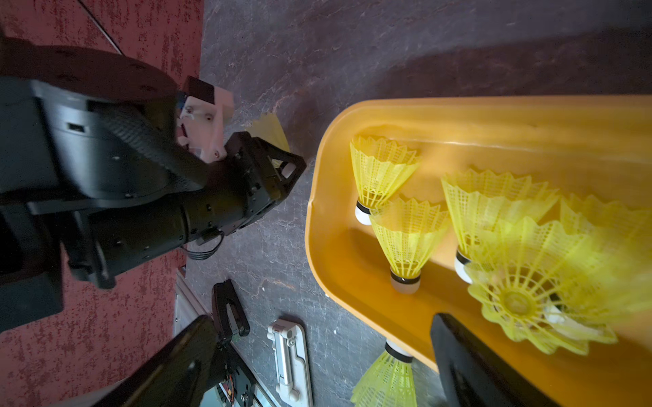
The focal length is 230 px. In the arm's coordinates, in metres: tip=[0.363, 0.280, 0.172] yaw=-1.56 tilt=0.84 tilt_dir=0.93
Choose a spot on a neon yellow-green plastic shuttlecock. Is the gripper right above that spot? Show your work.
Neon yellow-green plastic shuttlecock: at (528, 277)
Where the gripper would land: (435, 260)
Error right in the picture ≈ 0.064 m
Error up in the picture ≈ 0.004 m
Picture right, in the arm's axes = (cos(yaw), sin(yaw)) = (cos(-1.56), sin(-1.56)) = (0.011, -1.000)
Picture up, in the arm's axes = (-sin(yaw), cos(yaw)) = (1.000, 0.011)
Move = error right × picture right + error up × picture up = 0.064 × (0.011, -1.000) + 0.004 × (1.000, 0.011) = (0.005, -0.064) m
Goal = tip + move = (0.363, 0.280) + (0.005, -0.064) = (0.368, 0.216) m
Distance to move = √(0.005² + (-0.064)²) = 0.064 m
Lined up (within 0.02 m)? 0.064 ≥ 0.02, so no
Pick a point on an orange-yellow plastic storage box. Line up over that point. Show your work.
Orange-yellow plastic storage box: at (578, 141)
Where the gripper would land: (435, 260)
Error right in the picture ≈ 0.087 m
Error up in the picture ≈ 0.085 m
Picture right, in the arm's axes = (cos(yaw), sin(yaw)) = (cos(-1.56), sin(-1.56)) = (0.011, -1.000)
Picture up, in the arm's axes = (-sin(yaw), cos(yaw)) = (1.000, 0.011)
Move = error right × picture right + error up × picture up = 0.087 × (0.011, -1.000) + 0.085 × (1.000, 0.011) = (0.086, -0.086) m
Goal = tip + move = (0.363, 0.280) + (0.086, -0.086) = (0.449, 0.194) m
Distance to move = √(0.086² + (-0.086)²) = 0.122 m
Lined up before the move (within 0.02 m)? 0.122 ≥ 0.02, so no
